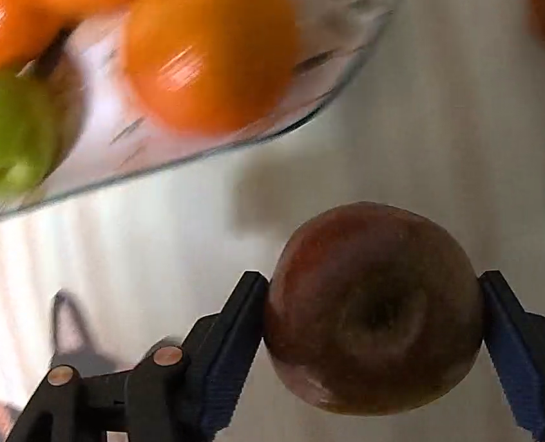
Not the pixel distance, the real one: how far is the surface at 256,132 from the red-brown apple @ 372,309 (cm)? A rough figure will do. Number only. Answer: 9
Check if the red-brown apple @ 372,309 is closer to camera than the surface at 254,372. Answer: yes
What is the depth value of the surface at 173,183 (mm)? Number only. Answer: 174
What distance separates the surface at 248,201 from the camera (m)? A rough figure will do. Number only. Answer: 0.17
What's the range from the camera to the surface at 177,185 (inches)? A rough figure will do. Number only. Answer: 7
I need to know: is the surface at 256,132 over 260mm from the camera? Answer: no
